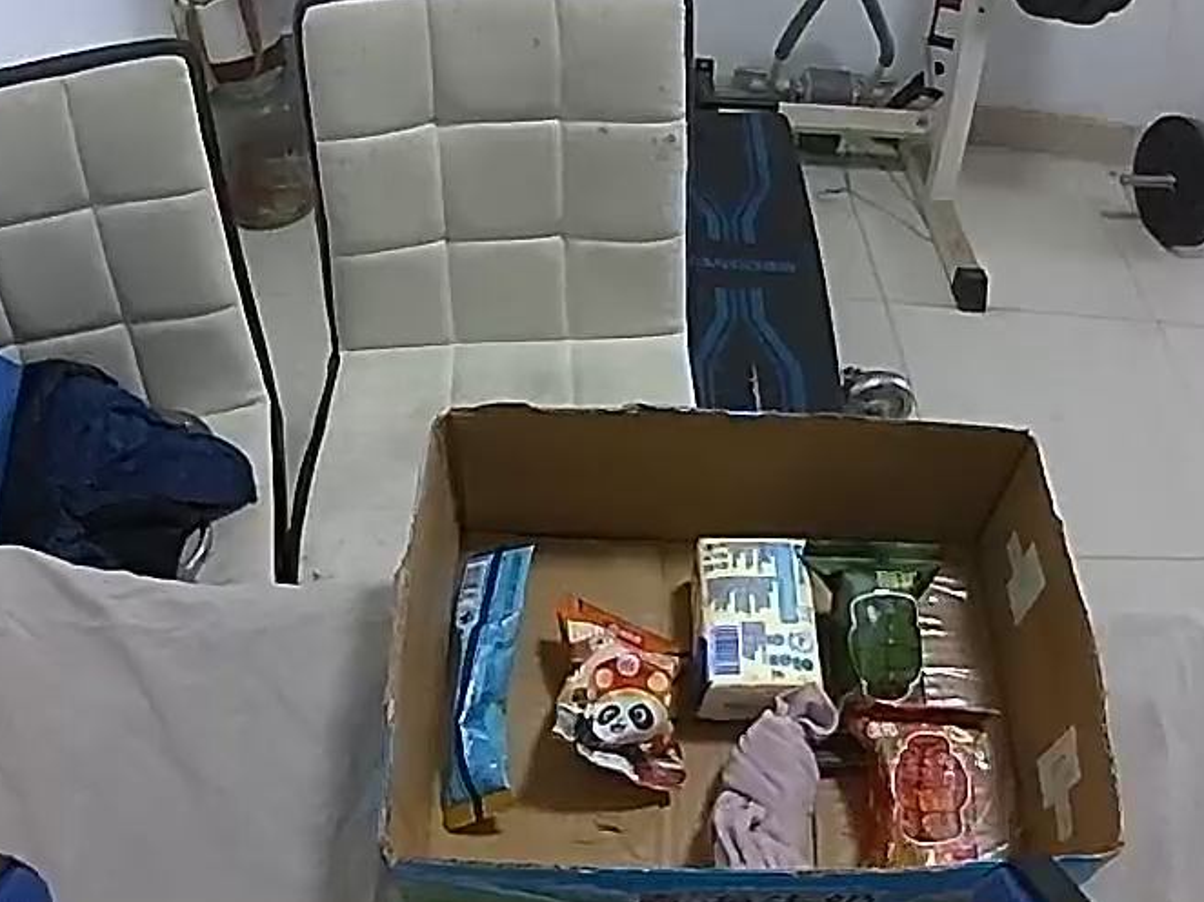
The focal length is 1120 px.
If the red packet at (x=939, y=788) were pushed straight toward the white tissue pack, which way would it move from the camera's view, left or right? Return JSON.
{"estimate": "left"}
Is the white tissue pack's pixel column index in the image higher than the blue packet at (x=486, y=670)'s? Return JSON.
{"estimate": "yes"}
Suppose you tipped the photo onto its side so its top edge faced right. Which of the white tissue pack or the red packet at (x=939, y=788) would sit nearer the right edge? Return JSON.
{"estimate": "the white tissue pack"}
